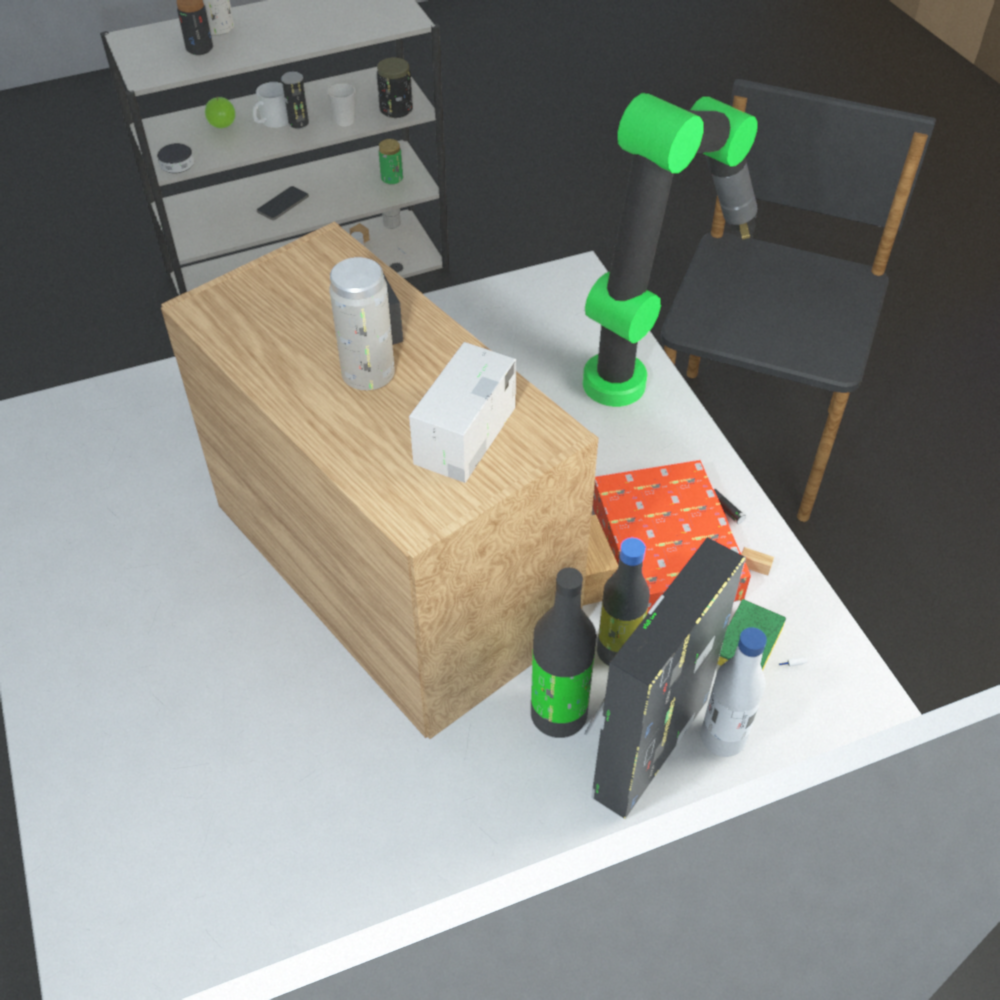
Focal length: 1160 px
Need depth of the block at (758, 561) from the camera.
Approximately 5.5 feet.
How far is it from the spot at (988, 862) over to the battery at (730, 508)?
Around 2.1 feet.
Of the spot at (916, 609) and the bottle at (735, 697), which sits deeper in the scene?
The spot at (916, 609) sits farther back.
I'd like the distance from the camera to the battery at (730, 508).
Its depth is about 5.7 feet.
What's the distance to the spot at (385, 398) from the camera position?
Close to 4.5 feet.
